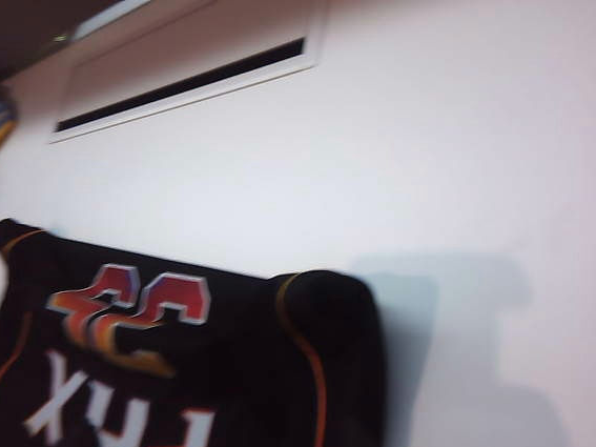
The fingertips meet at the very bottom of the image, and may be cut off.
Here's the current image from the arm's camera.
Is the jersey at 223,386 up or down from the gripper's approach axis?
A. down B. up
A.
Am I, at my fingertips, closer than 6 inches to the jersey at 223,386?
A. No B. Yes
A.
